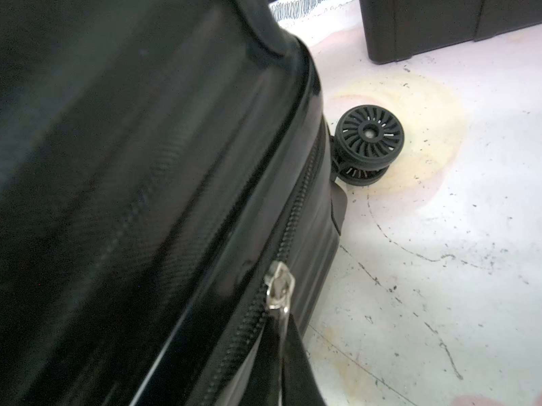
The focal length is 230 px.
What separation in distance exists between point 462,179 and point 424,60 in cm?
14.0

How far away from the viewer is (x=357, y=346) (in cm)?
15.7

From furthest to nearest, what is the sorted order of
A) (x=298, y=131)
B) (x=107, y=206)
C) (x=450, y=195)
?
(x=450, y=195) > (x=298, y=131) > (x=107, y=206)

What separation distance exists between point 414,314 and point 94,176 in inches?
7.23

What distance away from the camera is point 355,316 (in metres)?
0.17

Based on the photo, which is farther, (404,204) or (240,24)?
(404,204)

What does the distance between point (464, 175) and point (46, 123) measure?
9.26 inches

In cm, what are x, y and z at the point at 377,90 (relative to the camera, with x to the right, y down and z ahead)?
(11.7, -11.6, 24.8)

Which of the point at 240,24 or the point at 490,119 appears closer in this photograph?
the point at 240,24

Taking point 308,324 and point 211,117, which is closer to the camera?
point 211,117

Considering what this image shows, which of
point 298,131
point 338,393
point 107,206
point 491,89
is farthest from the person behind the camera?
point 491,89

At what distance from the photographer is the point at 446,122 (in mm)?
199

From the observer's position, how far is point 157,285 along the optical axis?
0.06 meters

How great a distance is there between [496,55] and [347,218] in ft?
0.66

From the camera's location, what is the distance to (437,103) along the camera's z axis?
0.21 m

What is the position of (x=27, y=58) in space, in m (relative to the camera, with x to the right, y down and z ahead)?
(-0.049, -0.027, 0.047)

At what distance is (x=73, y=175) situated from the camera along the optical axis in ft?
0.17

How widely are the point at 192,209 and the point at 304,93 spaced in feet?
0.19

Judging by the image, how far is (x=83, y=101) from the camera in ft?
0.17

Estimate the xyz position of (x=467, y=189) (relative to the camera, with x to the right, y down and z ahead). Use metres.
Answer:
(0.149, -0.009, 0.170)

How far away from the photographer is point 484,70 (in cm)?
20.4

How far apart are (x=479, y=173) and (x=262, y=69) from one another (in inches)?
7.46

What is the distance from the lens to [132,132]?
0.06 meters
